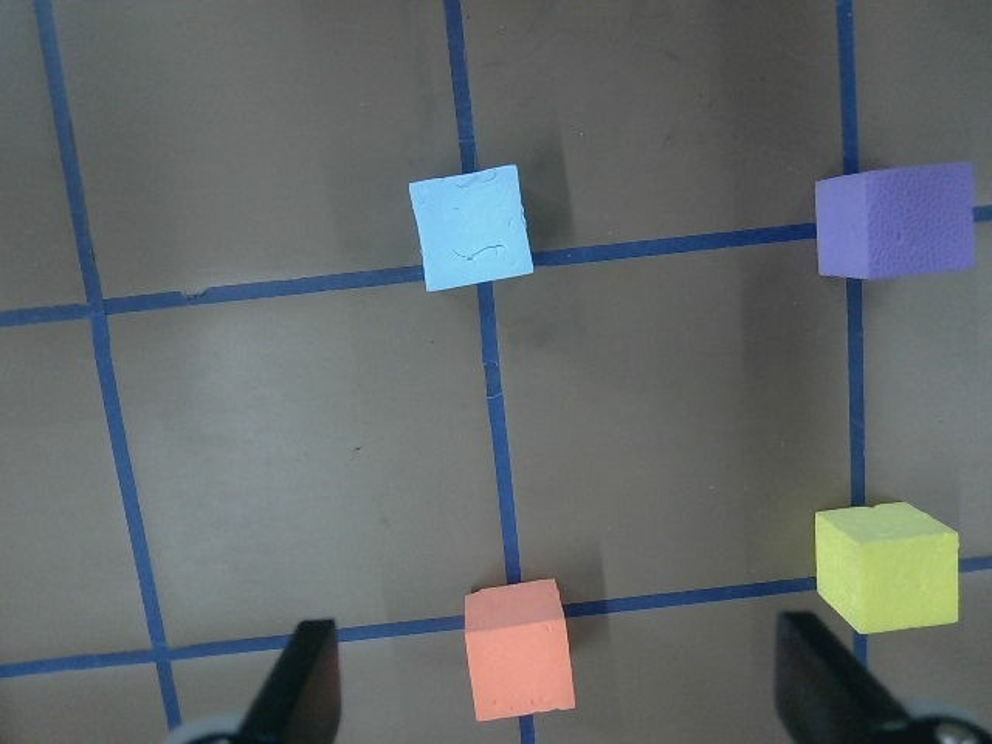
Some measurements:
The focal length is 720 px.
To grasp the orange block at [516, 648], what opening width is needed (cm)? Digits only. 6.1
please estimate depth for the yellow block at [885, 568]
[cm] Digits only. 43.1
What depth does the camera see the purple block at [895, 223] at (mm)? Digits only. 394
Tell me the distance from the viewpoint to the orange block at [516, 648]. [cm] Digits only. 43.2
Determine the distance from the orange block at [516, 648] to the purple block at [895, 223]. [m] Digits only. 0.324
